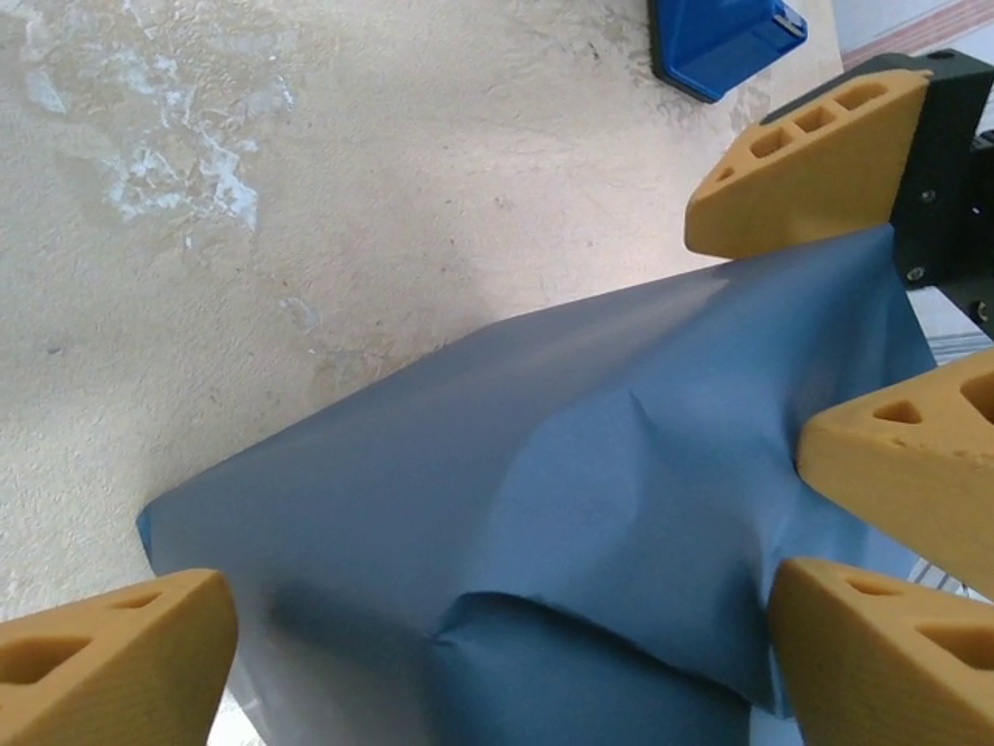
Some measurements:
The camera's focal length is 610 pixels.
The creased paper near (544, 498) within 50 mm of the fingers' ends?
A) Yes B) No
A)
